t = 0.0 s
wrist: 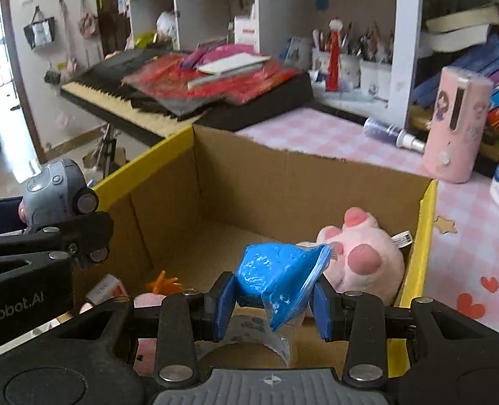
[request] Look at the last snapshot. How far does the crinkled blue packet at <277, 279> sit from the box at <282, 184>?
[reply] 18.1 cm.
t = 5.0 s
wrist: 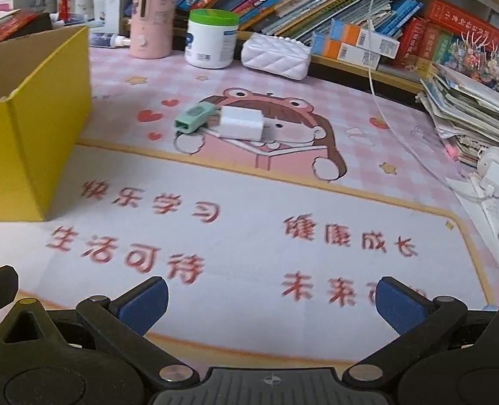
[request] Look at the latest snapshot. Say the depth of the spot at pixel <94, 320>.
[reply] 7.6 cm.
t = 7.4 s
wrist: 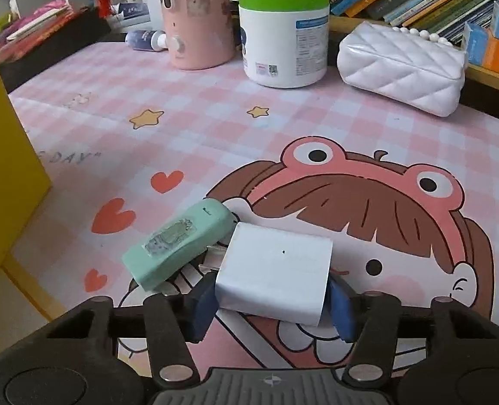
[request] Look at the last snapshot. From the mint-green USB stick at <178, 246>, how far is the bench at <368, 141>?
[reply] 17.4 cm.
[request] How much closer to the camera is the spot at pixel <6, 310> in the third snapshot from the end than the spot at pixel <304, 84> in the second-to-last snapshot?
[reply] 50.5 cm.
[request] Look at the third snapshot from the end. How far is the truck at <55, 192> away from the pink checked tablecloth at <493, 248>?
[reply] 43.0 cm.
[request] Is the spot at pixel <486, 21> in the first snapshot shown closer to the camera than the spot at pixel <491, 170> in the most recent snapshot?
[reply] No.
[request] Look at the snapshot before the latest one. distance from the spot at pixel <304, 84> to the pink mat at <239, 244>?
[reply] 40.9 cm.
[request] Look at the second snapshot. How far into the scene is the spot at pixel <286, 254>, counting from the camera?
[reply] 26.9 cm.
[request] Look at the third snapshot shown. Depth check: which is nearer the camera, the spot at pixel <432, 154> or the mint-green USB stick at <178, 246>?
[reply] The mint-green USB stick at <178, 246>.
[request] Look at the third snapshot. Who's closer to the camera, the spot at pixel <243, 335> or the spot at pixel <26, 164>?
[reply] The spot at pixel <243, 335>.
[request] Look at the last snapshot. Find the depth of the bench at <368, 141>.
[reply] 24.9 cm.
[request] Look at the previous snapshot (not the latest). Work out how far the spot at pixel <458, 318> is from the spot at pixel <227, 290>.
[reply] 18.4 cm.
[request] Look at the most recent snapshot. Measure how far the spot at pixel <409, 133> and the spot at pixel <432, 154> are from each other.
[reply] 3.1 cm.
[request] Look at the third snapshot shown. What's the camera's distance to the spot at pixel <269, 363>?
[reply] 14.2 cm.
